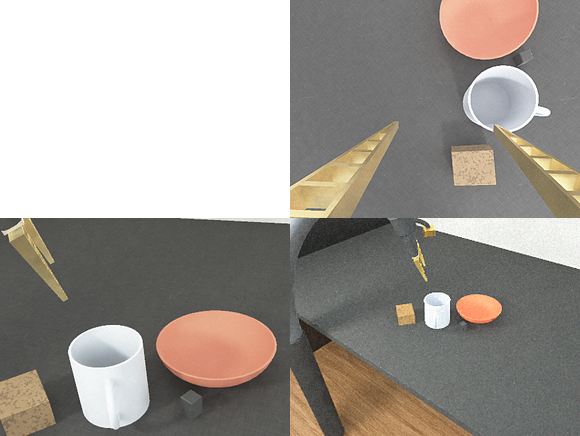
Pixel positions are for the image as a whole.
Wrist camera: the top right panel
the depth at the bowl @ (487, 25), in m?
0.288 m
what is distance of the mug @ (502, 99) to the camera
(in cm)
28.3 cm
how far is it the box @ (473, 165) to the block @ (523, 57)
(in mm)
210 mm
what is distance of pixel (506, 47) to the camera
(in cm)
26.8 cm
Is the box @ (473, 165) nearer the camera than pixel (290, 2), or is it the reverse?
the box @ (473, 165)
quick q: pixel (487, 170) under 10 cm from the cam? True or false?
false
